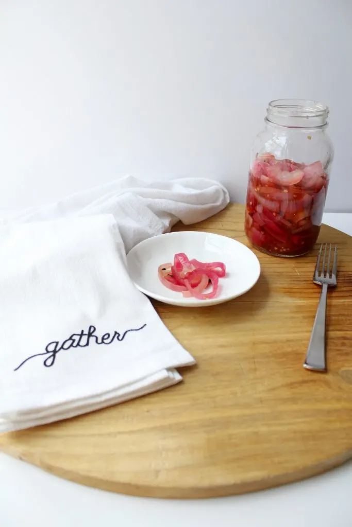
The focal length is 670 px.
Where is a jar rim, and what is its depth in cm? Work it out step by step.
Pixel: (298, 112)
Endpoints: (266, 110), (328, 113)
Apparent size = sqrt((328 - 266)**2 + (113 - 110)**2) = 62 px
Actual size ~ 6.7 cm
Distance from the camera = focal length * actual size / apparent size = 670 * 6.7 / 62 = 72.4 cm
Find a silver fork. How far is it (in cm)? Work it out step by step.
Pixel: (321, 314)
Endpoints: (313, 370), (330, 243)
Apparent size = sqrt((330 - 313)**2 + (370 - 243)**2) = 128 px
Actual size ~ 12.0 cm
Distance from the camera = focal length * actual size / apparent size = 670 * 12.0 / 128 = 62.8 cm
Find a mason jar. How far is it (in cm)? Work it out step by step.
Pixel: (289, 178)
Endpoints: (278, 255), (300, 100)
Apparent size = sqrt((300 - 278)**2 + (255 - 100)**2) = 157 px
Actual size ~ 17.2 cm
Distance from the camera = focal length * actual size / apparent size = 670 * 17.2 / 157 = 73.4 cm
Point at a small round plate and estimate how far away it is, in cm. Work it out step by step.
Pixel: (200, 251)
Endpoints: (127, 263), (259, 266)
Apparent size = sqrt((259 - 127)**2 + (266 - 263)**2) = 132 px
Actual size ~ 14.4 cm
Distance from the camera = focal length * actual size / apparent size = 670 * 14.4 / 132 = 73.1 cm
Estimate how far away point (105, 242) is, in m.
0.684
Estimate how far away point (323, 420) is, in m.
0.553
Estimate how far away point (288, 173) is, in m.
0.709
